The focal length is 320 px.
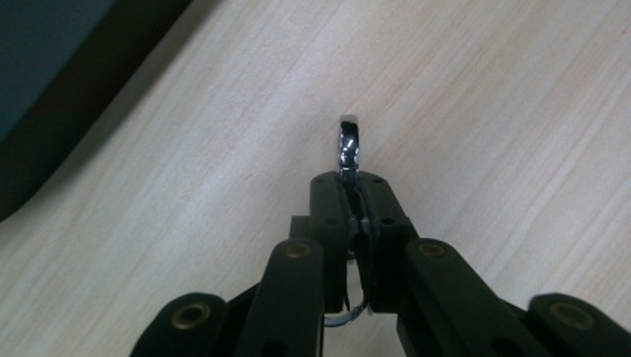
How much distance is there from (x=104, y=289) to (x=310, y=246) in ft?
0.295

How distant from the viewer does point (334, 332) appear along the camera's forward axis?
122 mm

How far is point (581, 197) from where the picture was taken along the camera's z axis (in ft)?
0.419

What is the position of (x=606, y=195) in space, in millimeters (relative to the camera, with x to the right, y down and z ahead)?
(118, 7, 128)

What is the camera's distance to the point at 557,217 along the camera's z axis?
0.127 meters

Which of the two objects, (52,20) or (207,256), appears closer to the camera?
(52,20)

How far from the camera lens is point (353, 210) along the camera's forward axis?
9.2 cm

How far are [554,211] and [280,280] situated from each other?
0.121 m

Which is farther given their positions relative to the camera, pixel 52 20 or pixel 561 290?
pixel 561 290

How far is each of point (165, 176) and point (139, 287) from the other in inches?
1.66

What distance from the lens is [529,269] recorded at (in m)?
0.127

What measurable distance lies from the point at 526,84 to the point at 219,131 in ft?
0.389

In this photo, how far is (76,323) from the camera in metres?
0.116

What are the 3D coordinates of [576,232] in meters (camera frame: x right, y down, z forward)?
(0.105, 0.022, 0.128)

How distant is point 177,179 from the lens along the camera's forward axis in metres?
0.116

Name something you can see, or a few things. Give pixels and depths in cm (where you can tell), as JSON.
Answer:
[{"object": "thin shiny metal ring", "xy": [350, 142]}, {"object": "wooden table", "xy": [482, 112], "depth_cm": 12.3}]

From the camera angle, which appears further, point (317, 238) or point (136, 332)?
point (136, 332)

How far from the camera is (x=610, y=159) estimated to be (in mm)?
128
